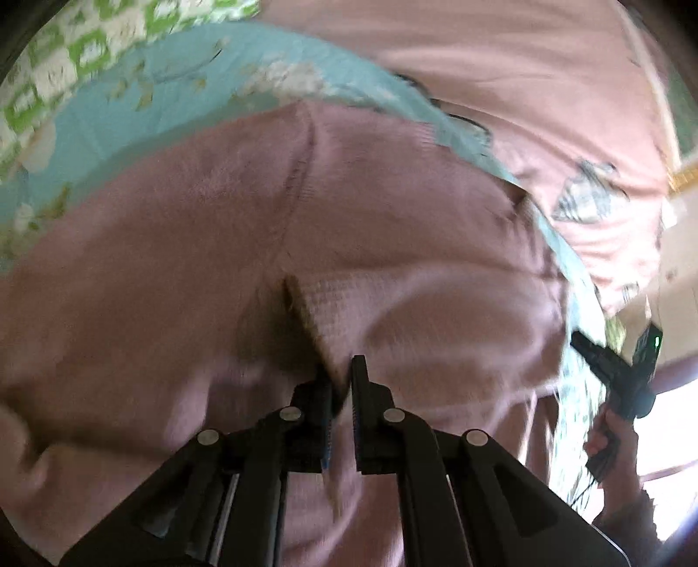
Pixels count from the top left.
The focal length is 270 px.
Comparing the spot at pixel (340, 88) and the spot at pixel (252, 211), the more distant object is the spot at pixel (340, 88).
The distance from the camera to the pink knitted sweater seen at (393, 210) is 0.192 meters.
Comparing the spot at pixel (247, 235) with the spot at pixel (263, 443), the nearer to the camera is the spot at pixel (263, 443).
